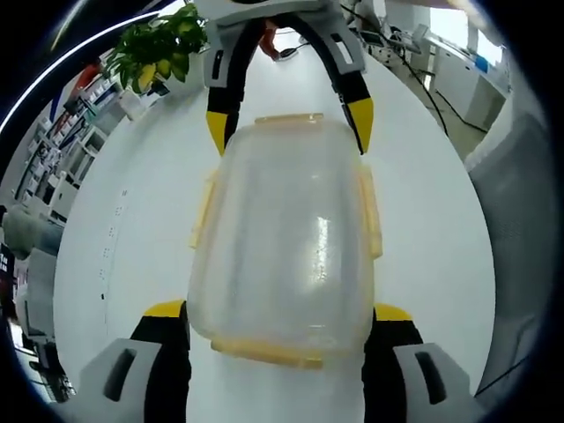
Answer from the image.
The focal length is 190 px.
The camera sees the yellow latches seen at x=368, y=211 at a depth of 4.0 in.
The camera sees the point at x=239, y=189 at a depth of 4.7 in.
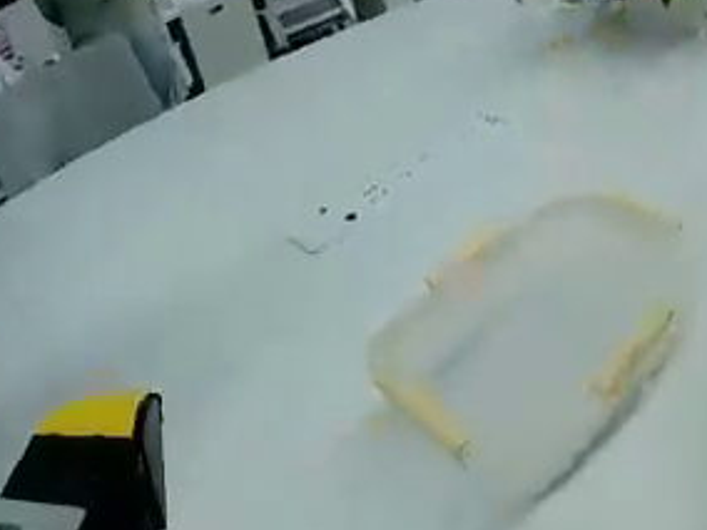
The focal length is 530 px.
The camera sees the point at x=173, y=175 at a depth of 27.7 in.
The camera sees the point at x=553, y=406 at a depth of 11.3 in.
